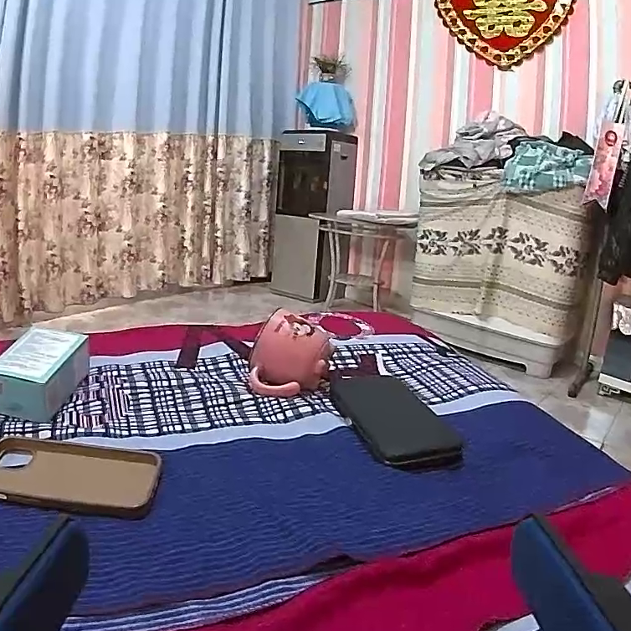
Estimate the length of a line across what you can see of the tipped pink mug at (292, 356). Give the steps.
True size ≈ 8.1 cm
Edges: (252, 349), (329, 363)
Apparent size = sqrt((329 - 252)^2 + (363 - 349)^2) = 78 px
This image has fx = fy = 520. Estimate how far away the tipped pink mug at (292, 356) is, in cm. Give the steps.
Distance = focal length * true size / apparent size = 520 * 8.1 / 78 = 54.0 cm
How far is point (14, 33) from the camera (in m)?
1.714
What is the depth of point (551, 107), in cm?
210.3
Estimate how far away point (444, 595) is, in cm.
28.2
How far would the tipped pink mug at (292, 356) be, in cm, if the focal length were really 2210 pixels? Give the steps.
Distance = focal length * true size / apparent size = 2210 * 8.1 / 78 = 229.5 cm
